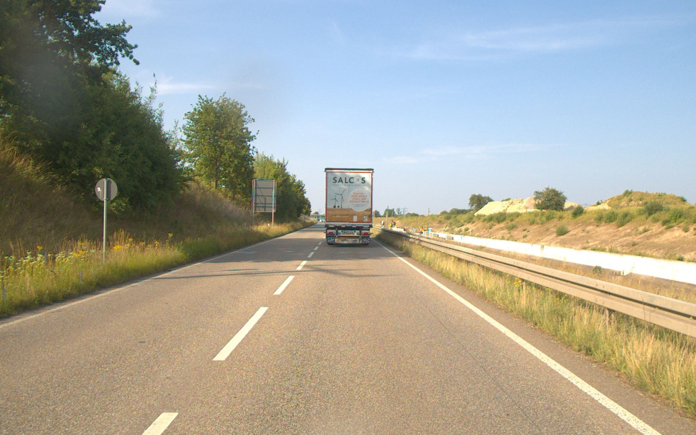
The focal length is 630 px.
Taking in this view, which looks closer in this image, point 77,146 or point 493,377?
point 493,377

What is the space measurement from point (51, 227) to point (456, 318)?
1627 centimetres

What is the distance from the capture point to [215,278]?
16.6m

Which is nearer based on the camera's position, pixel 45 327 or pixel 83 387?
pixel 83 387

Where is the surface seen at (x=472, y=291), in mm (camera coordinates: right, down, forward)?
(2680, 1514, 13482)

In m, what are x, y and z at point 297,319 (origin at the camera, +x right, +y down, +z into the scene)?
(-0.78, 1.49, 9.68)

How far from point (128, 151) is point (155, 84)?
10.1 meters

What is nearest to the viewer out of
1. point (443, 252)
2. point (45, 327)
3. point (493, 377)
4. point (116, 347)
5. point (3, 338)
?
point (493, 377)

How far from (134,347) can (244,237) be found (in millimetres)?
28309

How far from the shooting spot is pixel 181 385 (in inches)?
230

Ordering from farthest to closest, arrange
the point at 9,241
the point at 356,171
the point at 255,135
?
the point at 255,135
the point at 356,171
the point at 9,241

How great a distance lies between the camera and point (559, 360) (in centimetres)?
687

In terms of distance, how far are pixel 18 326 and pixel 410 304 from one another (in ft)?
20.7

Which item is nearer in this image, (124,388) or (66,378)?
(124,388)

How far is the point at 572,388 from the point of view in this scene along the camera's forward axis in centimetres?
573

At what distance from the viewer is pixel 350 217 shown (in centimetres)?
3280

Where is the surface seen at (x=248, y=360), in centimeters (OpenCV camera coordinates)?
(-108, 149, 686)

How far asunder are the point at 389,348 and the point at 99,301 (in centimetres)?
697

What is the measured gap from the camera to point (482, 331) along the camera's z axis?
28.2ft

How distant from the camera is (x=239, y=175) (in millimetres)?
68381

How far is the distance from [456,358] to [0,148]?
2368cm

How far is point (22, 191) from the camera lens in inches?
900

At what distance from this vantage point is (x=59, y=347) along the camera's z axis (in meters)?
7.58
